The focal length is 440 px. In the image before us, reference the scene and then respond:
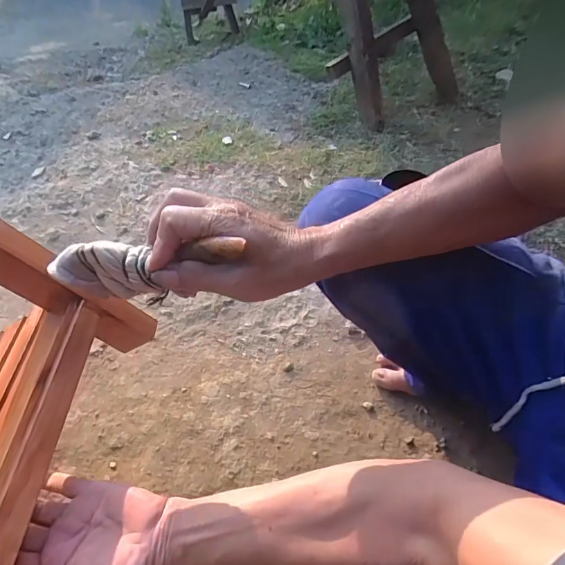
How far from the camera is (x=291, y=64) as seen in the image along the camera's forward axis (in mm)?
1642

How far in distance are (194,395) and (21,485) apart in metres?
0.357

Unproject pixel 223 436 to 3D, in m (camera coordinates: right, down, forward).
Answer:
(-0.087, 0.229, 0.647)

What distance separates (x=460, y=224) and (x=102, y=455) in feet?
1.942

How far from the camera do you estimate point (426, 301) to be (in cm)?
47.3

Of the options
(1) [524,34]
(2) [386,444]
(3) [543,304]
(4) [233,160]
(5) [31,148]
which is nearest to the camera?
(3) [543,304]

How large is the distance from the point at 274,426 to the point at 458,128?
95.4 cm

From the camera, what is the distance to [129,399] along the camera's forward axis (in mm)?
705

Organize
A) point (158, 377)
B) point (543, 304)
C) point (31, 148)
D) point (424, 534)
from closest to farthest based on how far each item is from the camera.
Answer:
point (424, 534), point (543, 304), point (158, 377), point (31, 148)

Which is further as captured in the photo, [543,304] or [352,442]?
[352,442]

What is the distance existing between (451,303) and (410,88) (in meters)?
1.114

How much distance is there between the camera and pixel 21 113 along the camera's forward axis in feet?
5.154

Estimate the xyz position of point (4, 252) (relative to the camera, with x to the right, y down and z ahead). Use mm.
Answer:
(-263, -29, 412)

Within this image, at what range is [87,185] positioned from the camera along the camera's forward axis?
1088mm

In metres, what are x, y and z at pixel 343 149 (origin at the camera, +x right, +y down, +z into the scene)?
(0.158, -0.342, 1.121)

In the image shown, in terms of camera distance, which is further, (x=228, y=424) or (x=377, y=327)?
(x=228, y=424)

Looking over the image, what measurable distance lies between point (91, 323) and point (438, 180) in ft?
1.235

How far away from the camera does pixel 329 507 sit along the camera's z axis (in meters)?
0.343

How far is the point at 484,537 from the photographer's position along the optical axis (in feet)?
0.897

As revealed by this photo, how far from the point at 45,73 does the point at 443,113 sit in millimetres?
1956

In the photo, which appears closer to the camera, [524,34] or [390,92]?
[390,92]

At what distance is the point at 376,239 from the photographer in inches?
14.11

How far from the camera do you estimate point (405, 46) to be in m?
1.436
